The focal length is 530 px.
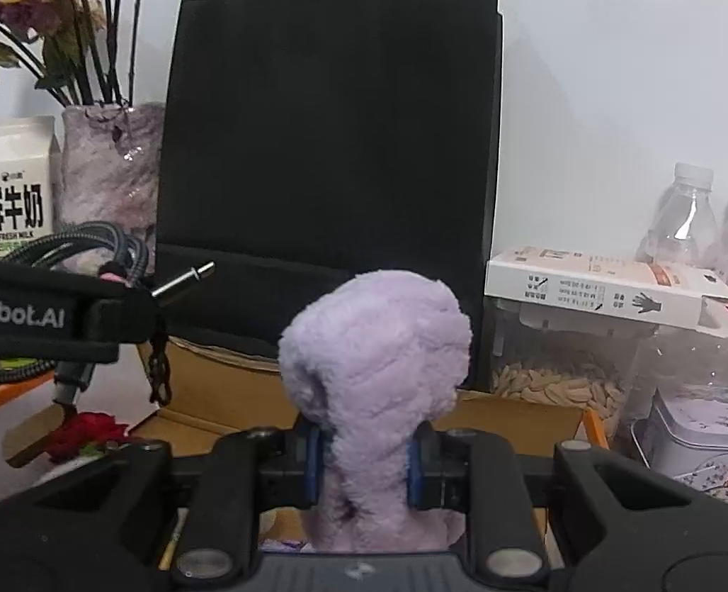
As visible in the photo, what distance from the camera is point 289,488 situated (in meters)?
0.095

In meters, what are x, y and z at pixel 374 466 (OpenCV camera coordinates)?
(0.002, 0.034, 0.103)

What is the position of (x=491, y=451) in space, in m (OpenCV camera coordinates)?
(0.023, 0.028, 0.092)

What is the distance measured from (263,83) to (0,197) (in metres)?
0.262

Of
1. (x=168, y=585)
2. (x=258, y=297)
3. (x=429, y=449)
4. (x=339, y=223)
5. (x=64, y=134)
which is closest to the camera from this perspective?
(x=168, y=585)

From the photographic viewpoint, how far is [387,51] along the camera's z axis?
0.311 m

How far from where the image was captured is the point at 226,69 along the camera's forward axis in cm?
35.3

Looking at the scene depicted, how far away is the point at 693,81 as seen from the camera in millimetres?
347

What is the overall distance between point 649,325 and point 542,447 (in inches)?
3.95

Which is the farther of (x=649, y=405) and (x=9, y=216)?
(x=9, y=216)

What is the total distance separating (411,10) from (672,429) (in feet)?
1.052

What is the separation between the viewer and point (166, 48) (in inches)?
18.74

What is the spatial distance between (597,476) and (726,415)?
31.1cm

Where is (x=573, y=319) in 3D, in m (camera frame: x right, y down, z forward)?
(0.128, 0.015, 0.304)

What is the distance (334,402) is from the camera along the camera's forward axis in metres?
0.104

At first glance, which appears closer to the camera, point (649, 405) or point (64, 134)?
point (649, 405)

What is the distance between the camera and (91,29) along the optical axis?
0.372 m

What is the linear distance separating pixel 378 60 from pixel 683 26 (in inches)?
10.52

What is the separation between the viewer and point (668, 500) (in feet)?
0.226

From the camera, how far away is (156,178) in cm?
40.4

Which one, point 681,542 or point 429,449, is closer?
point 681,542

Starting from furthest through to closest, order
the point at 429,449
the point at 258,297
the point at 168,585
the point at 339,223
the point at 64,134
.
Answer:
the point at 64,134, the point at 258,297, the point at 339,223, the point at 429,449, the point at 168,585

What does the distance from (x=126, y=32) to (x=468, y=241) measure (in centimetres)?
43.8
